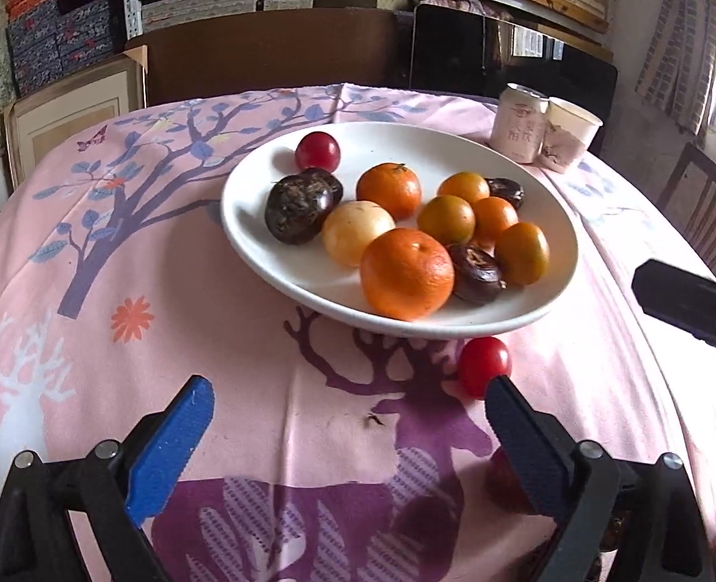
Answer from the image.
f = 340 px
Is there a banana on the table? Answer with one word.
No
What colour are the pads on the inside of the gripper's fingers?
The pads are blue.
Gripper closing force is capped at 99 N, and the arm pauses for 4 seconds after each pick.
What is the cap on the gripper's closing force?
99 N
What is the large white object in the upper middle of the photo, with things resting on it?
It is a white plate.
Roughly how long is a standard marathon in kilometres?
About 42 kilometres
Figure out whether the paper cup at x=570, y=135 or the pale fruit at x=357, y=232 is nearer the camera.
The pale fruit.
